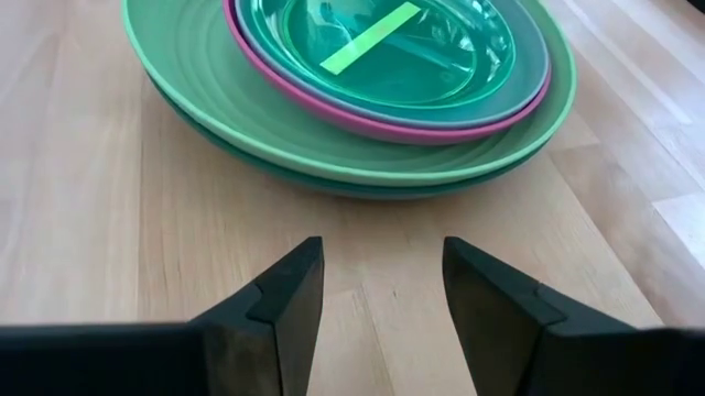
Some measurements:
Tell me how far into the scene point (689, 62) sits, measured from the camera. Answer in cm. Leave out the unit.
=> 31.0
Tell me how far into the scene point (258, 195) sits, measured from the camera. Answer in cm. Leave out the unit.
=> 18.4
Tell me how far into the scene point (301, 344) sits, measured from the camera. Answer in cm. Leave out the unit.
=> 7.5
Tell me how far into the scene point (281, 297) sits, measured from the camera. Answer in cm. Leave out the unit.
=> 6.7
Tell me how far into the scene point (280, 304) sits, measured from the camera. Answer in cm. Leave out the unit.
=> 6.4
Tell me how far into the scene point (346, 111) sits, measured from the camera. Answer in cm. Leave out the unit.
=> 16.1
